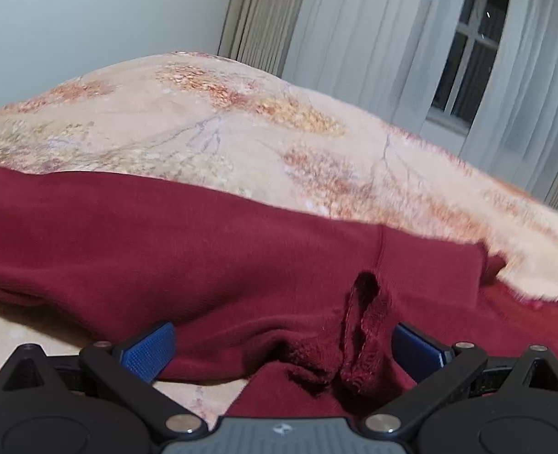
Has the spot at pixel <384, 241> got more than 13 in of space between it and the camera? nope
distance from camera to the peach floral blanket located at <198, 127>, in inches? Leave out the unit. 13.5
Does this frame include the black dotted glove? nope
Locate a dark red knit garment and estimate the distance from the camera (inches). <143, 237>, 6.8 in
